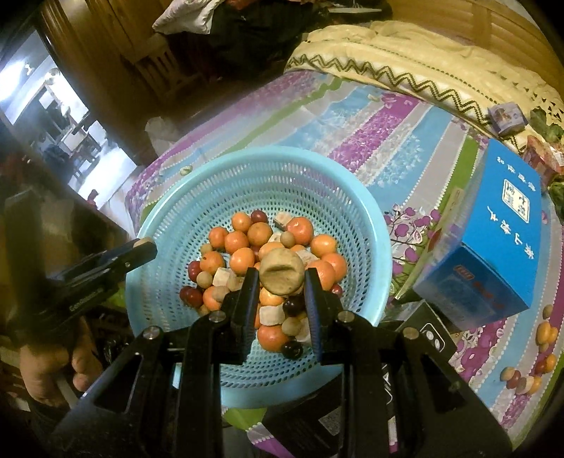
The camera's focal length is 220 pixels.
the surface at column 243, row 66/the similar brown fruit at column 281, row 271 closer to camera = The similar brown fruit at column 281, row 271.
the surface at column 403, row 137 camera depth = 40.5 cm.
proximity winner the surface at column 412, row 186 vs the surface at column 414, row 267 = The surface at column 414, row 267.
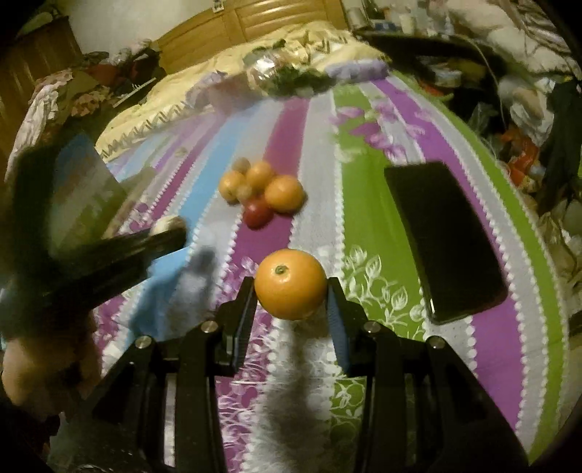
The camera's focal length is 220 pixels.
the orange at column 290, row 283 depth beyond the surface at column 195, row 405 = 6.1 cm.
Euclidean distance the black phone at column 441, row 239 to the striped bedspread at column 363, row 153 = 14.1 cm.
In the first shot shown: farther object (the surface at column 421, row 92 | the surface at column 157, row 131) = The surface at column 157, row 131.
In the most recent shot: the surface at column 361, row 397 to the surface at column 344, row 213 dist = 15.5 cm.
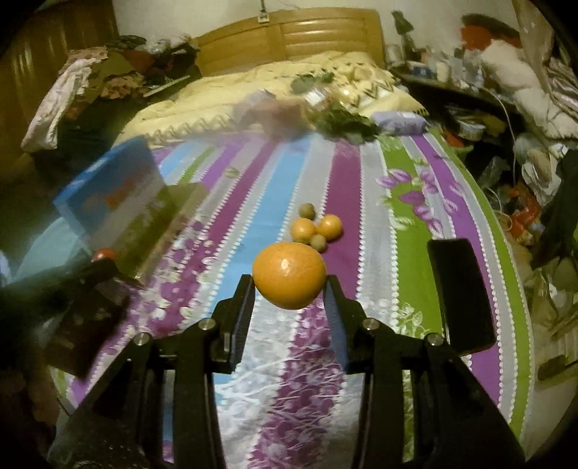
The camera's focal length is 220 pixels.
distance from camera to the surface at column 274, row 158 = 50.5 cm.
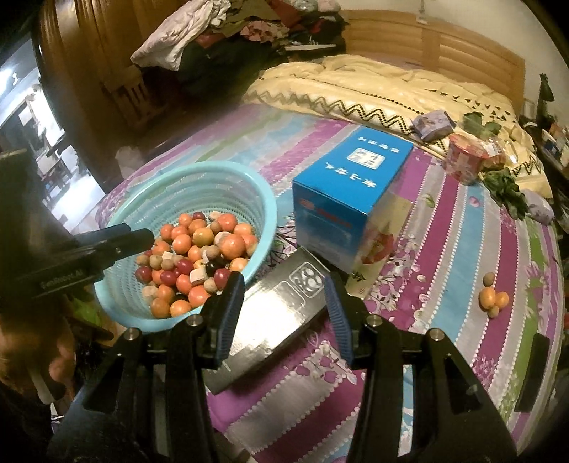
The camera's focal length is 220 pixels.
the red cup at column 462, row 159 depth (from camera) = 39.7 cm.
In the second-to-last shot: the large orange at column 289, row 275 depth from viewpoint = 10.5 cm.
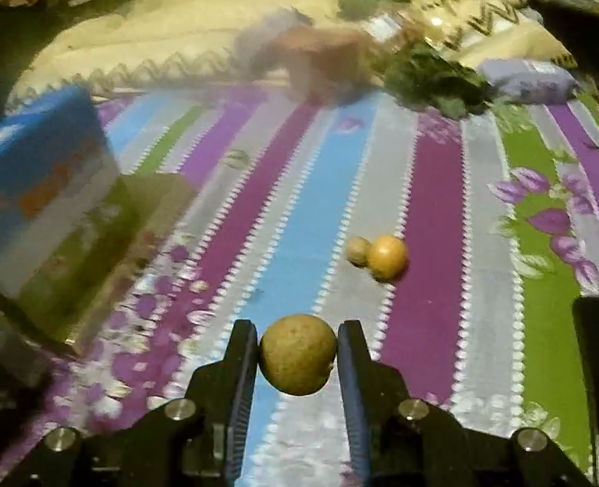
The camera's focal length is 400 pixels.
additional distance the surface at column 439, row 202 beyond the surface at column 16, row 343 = 12.8 cm.
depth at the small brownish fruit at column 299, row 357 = 11.2 cm.
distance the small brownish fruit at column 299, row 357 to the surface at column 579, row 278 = 29.8 cm.
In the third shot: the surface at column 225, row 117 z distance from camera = 66.3 cm.
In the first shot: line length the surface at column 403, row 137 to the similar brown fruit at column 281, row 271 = 46.4 cm.
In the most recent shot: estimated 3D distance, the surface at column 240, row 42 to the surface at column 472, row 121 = 43.2 cm.
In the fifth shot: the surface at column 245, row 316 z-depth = 32.7 cm.
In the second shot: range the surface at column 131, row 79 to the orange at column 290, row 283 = 196.8 cm.
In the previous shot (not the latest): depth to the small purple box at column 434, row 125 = 49.3 cm.
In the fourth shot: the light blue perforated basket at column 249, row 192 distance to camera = 39.0 cm.
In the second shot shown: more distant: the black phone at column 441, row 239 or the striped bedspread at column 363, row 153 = The striped bedspread.
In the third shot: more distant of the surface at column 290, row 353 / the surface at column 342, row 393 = The surface at column 290, row 353.
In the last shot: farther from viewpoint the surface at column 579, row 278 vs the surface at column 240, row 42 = The surface at column 240, row 42.
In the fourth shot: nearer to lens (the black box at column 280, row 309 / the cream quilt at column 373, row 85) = The black box.
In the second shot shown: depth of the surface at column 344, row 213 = 20.2 cm.
